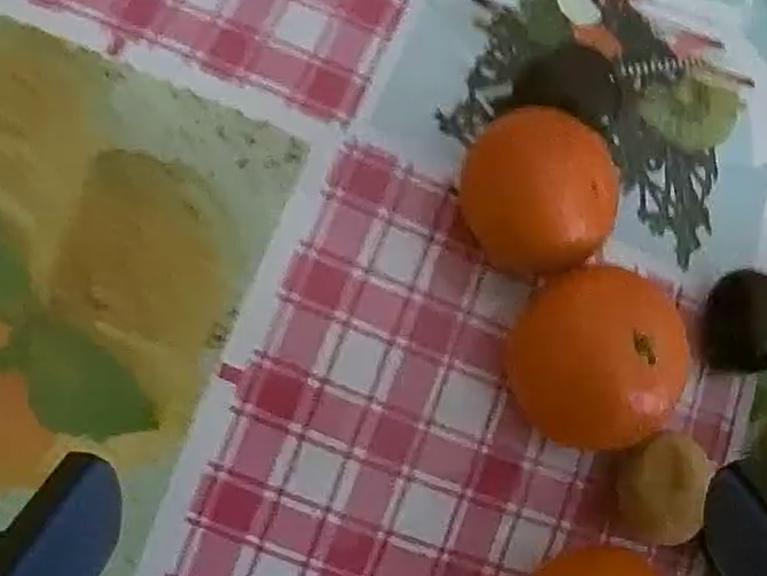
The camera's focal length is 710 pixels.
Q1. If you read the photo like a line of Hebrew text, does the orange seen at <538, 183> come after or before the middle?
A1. before

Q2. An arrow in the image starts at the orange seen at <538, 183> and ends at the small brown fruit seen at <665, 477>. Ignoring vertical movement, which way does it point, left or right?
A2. right

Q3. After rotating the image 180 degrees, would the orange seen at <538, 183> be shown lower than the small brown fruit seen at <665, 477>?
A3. yes

